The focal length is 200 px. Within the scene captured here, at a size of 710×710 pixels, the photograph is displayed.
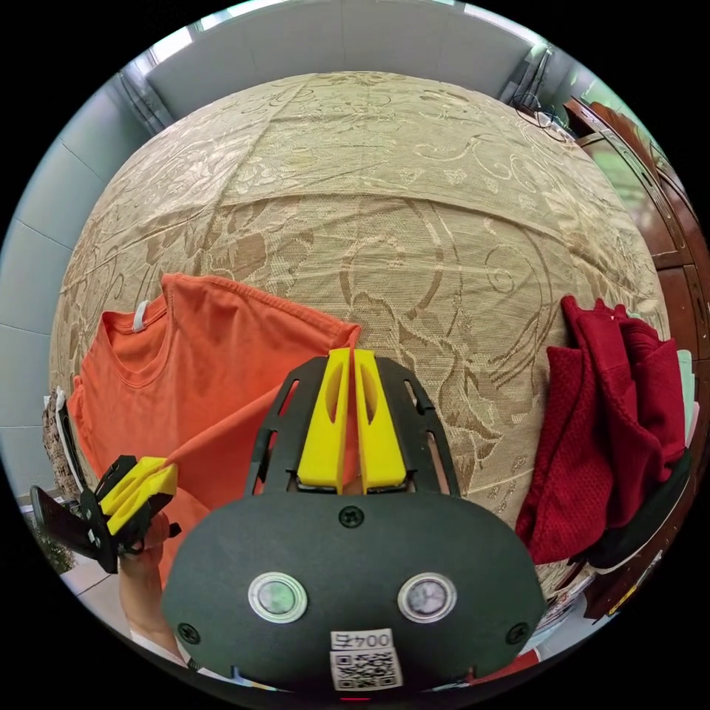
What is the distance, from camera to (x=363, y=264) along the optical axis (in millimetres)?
232

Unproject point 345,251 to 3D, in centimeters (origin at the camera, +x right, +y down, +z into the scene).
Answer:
(-1.3, -13.3, 23.3)

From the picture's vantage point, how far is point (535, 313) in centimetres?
24.0

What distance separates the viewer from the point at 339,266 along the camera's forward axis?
233 mm

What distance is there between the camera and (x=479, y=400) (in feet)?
0.768

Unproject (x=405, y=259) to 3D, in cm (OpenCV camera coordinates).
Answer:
(6.1, -12.2, 23.0)

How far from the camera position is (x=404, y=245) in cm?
23.2

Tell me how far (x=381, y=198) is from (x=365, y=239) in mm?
74

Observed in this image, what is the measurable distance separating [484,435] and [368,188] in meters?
0.372

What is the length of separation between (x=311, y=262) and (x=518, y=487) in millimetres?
437

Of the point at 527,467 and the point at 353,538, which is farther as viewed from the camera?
the point at 527,467

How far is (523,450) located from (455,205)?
36.6 centimetres

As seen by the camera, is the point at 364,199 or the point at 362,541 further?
the point at 364,199

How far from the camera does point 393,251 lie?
0.232m

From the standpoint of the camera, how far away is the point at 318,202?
0.764 feet

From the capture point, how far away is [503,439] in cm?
22.7

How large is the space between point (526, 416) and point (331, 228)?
14.66 inches

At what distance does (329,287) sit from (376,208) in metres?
0.130

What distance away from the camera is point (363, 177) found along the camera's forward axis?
0.235 metres

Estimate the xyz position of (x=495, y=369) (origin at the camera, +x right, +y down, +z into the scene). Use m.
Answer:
(0.186, 0.013, 0.237)

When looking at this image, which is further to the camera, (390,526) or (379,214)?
(379,214)
